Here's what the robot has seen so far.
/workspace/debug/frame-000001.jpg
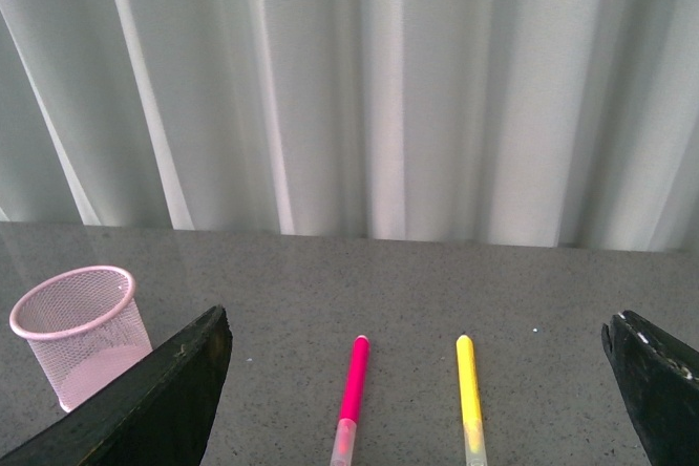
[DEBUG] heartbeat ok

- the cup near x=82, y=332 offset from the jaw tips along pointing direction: 17.5 centimeters.
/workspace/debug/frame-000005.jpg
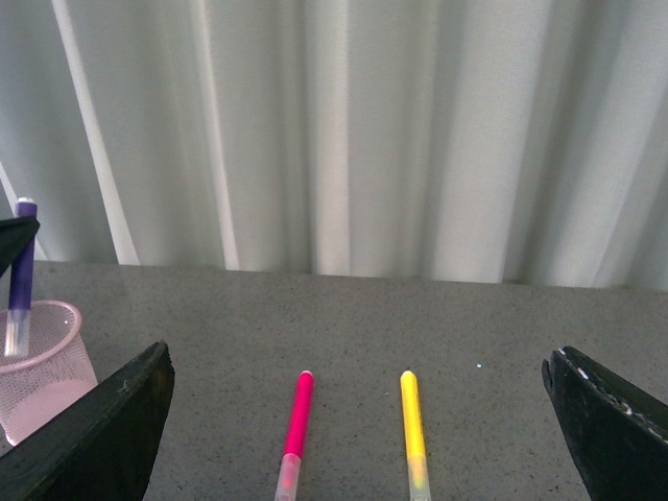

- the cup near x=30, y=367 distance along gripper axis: 16.9 centimeters.
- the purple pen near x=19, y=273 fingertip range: 35.4 centimeters.
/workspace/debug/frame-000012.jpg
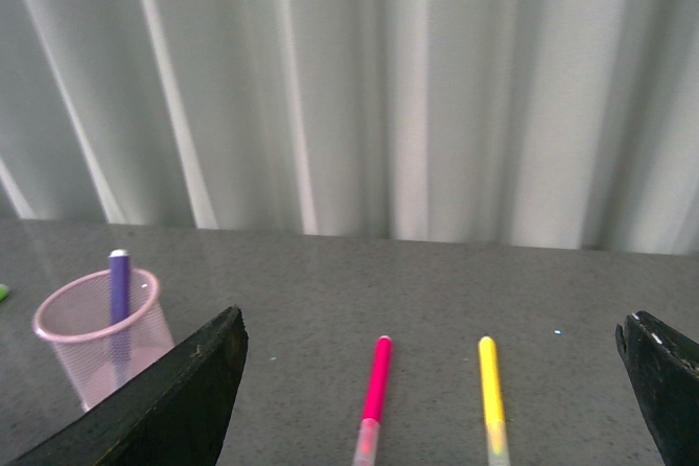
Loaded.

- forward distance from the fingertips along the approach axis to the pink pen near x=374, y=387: 21.3 centimeters.
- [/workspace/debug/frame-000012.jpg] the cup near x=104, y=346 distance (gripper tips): 33.8 centimeters.
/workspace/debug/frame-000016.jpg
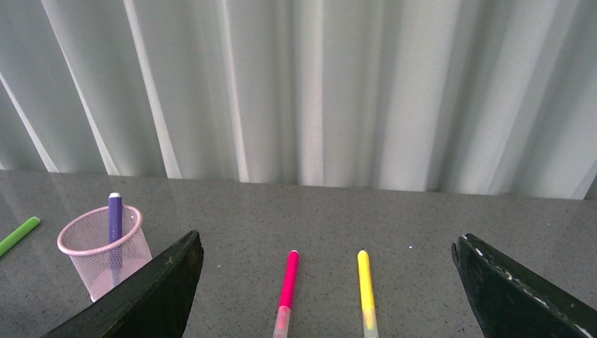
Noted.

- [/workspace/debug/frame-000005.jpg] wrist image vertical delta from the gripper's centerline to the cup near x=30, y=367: 16.5 centimeters down.
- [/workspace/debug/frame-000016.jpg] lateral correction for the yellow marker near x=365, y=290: Right.
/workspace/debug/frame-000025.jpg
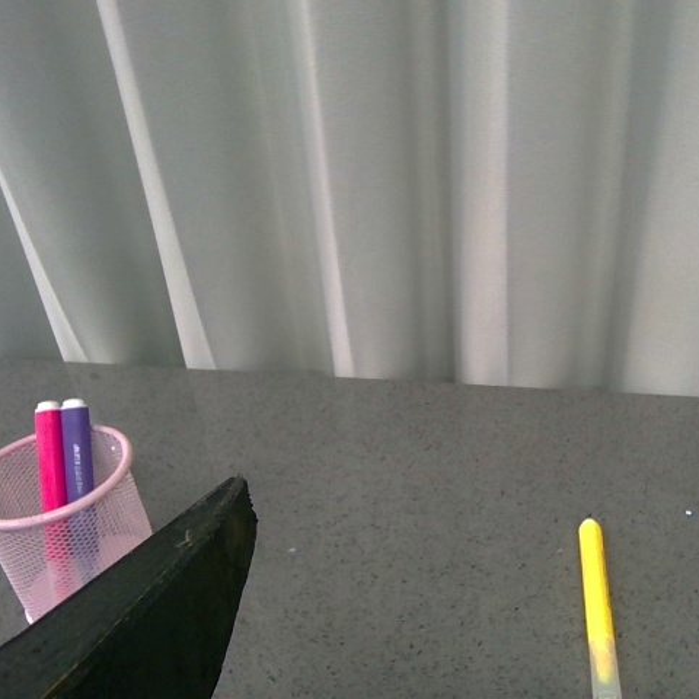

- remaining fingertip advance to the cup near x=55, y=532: 17.8 centimeters.
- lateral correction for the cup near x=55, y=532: Left.
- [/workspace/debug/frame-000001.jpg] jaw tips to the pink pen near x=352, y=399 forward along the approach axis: 19.9 centimeters.
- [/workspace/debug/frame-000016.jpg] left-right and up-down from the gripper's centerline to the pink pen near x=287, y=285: 2.3 centimeters to the left / 26.3 centimeters down.
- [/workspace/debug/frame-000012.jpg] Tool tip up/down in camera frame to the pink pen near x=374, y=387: Down.
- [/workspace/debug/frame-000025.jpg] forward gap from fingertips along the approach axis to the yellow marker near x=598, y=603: 19.8 centimeters.
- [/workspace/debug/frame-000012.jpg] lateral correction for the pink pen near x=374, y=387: Left.
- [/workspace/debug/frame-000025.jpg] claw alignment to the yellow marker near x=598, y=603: 7.4 centimeters to the right / 25.9 centimeters down.
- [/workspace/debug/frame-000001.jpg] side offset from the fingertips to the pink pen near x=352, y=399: 2.7 centimeters to the left.
